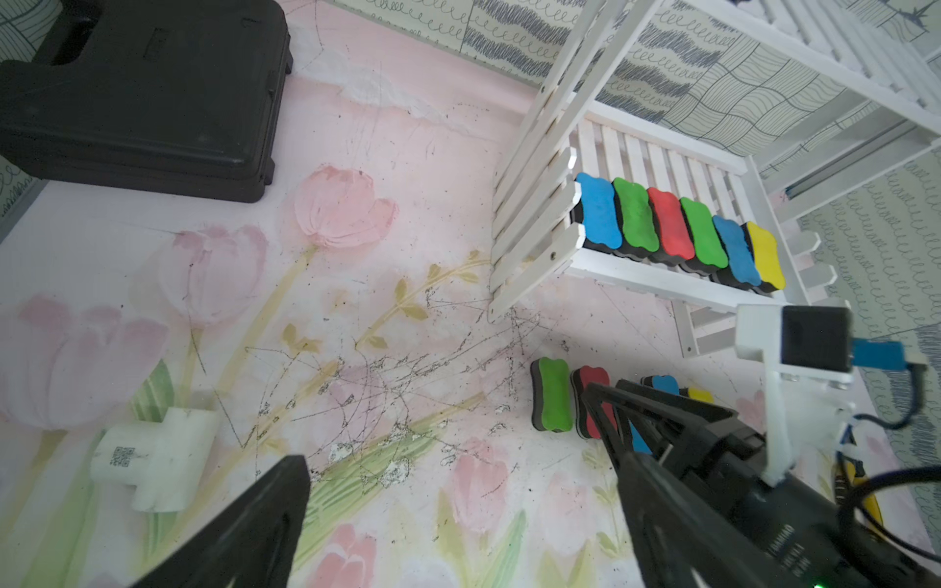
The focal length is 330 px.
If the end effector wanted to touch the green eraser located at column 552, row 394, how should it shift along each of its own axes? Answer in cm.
right: 9.3 cm, then down: 16.4 cm, then forward: 19.9 cm

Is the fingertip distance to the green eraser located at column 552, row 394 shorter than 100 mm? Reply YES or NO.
NO

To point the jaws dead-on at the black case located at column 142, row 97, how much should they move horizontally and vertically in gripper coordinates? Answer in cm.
left: 28.0 cm, then up: 9.6 cm

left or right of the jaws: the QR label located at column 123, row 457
left

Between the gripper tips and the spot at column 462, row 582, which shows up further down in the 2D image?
the spot at column 462, row 582

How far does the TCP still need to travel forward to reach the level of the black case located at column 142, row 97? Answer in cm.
~26.4 cm

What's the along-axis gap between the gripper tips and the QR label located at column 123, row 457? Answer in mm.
~84 mm

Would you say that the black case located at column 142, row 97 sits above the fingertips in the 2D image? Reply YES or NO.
YES

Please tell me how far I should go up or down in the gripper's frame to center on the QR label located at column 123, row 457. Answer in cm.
down: 10.5 cm

